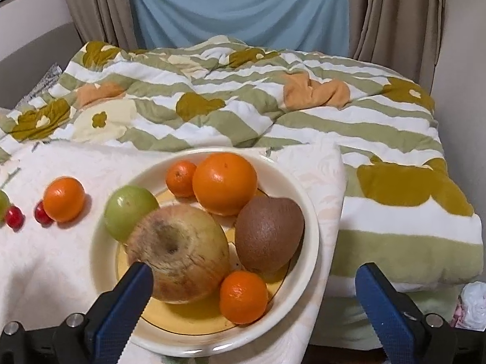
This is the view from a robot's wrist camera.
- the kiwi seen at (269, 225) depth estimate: 18.5 centimeters
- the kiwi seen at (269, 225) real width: 5.0 centimeters
